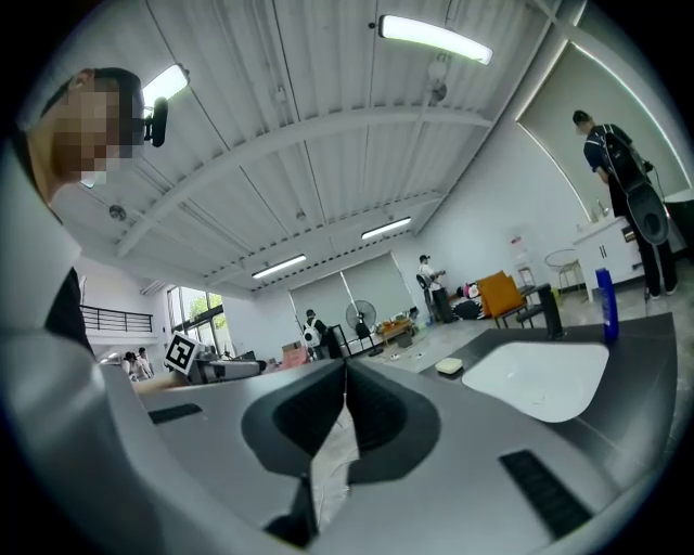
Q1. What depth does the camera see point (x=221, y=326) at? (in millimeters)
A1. 4773 mm.

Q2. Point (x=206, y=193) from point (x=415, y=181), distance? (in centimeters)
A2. 334.1 cm.

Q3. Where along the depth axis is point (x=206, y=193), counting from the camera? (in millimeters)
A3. 1410 mm.

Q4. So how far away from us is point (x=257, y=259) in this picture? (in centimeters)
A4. 297.3 cm.

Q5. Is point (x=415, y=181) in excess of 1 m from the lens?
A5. Yep.

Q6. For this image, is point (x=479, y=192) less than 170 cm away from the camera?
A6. Nope.

